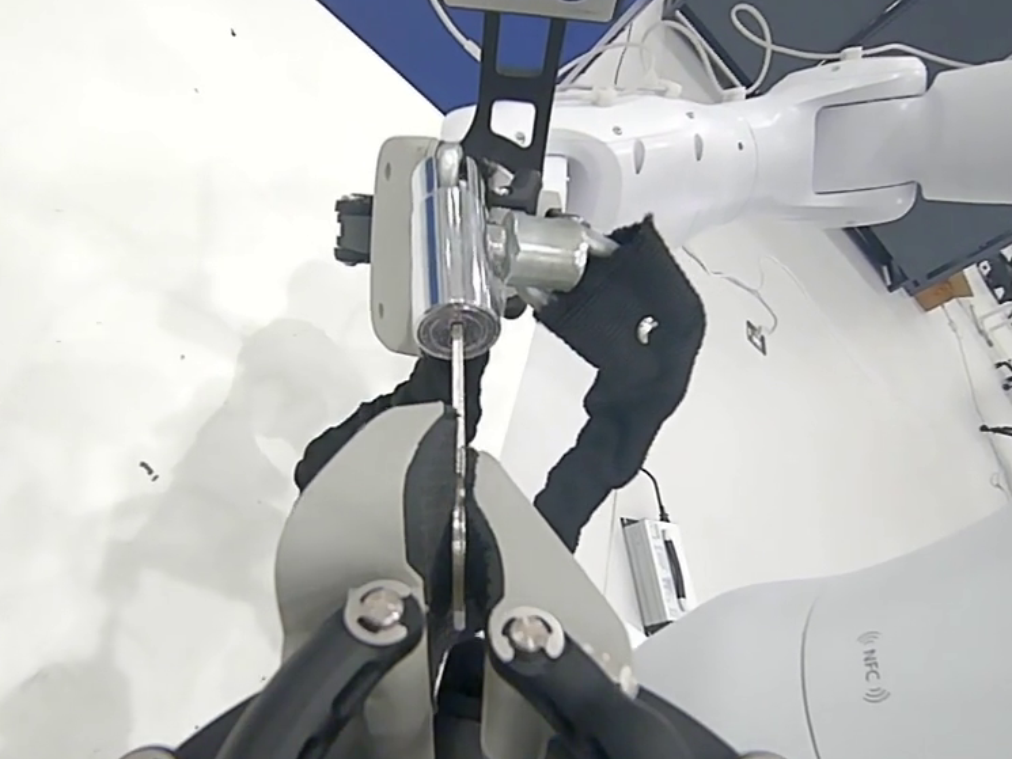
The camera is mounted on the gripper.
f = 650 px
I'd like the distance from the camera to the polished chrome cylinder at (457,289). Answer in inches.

Approximately 5in

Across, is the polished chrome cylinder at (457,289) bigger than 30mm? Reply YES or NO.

NO

